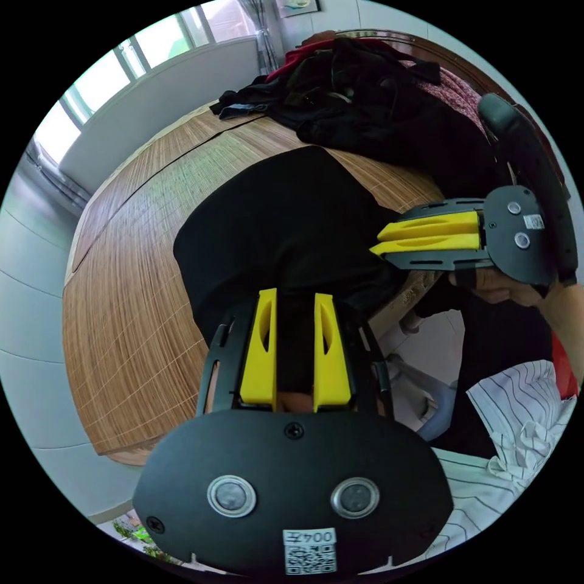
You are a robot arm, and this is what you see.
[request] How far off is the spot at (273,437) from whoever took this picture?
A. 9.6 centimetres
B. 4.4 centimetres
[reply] B
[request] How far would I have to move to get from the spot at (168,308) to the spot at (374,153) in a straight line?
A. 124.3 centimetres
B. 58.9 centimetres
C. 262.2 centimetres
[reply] B
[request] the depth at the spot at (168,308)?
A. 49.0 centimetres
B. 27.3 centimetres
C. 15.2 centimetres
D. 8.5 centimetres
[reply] B
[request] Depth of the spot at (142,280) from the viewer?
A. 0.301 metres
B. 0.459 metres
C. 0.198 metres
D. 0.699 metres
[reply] A
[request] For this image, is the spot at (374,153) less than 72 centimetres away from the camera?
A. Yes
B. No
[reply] A
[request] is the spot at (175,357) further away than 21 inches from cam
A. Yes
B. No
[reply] B
